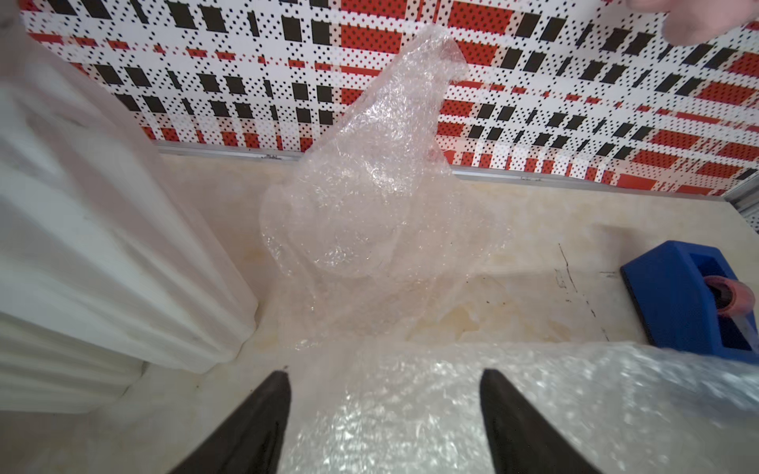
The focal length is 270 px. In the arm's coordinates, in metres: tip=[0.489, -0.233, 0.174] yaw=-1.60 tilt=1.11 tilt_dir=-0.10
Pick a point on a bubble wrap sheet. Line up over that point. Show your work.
Bubble wrap sheet: at (649, 409)
Where the gripper would land: (355, 418)
Error right in the picture ≈ 0.282 m
Error up in the picture ≈ 0.008 m
Picture right, in the arm's axes = (cos(yaw), sin(yaw)) = (cos(-1.60), sin(-1.60)) = (-0.029, -1.000)
Picture up, in the arm's axes = (-sin(yaw), cos(yaw)) = (1.000, -0.029)
Move = error right · picture right + error up · picture up = 0.282 · (-0.029, -1.000) + 0.008 · (1.000, -0.029) = (0.000, -0.282) m
Target = tip + move = (0.489, -0.233) + (0.000, -0.282) = (0.489, -0.515) m
Distance to move = √(0.000² + (-0.282)²) = 0.282 m
Already lined up (within 0.02 m)? 0.282 ≥ 0.02, so no
